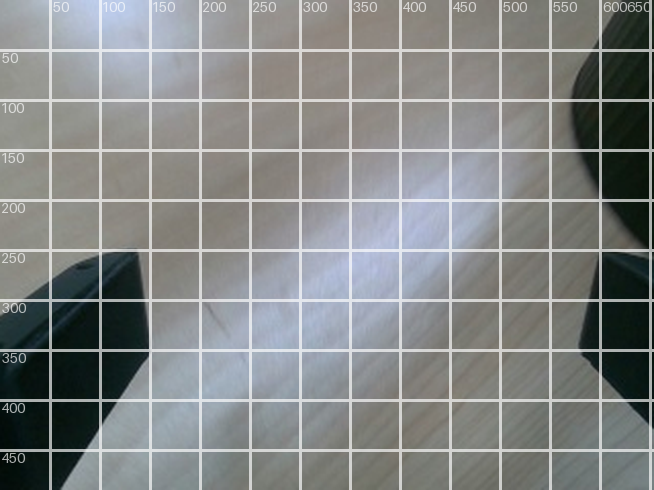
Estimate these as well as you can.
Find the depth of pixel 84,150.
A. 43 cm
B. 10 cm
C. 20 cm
C
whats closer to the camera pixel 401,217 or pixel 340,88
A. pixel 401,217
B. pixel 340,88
A
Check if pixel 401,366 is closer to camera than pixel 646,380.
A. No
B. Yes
A
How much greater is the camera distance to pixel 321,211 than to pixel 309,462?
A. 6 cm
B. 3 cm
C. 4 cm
C
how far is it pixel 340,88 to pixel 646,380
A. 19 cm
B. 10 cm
A
